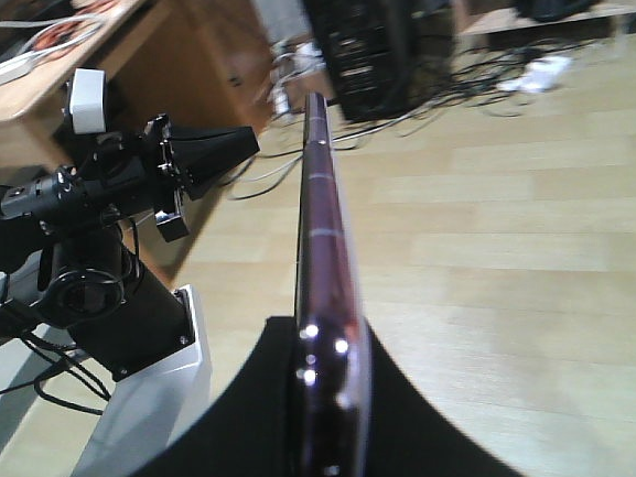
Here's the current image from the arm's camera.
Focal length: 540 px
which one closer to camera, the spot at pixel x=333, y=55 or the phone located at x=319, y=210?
phone located at x=319, y=210
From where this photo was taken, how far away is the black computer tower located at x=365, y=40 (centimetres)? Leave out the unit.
181.2
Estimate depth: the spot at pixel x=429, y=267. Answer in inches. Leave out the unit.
60.1
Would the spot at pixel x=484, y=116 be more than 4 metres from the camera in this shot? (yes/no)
no
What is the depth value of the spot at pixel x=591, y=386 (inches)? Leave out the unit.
46.2
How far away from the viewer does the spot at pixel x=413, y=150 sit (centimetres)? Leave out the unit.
188.1
